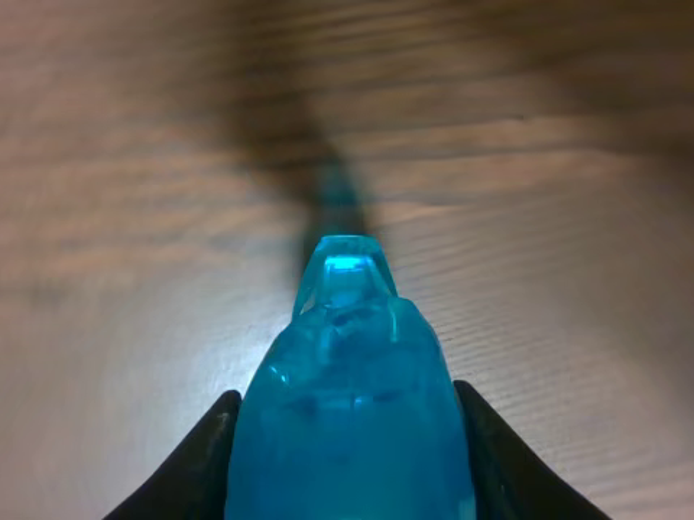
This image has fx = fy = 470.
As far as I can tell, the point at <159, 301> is 8 inches from the camera.
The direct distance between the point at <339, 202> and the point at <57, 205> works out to 5 inches.
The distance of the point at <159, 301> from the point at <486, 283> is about 6 inches.
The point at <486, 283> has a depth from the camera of 8 inches.
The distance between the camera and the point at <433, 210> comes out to 8 inches.
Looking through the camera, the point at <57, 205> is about 7 inches away.
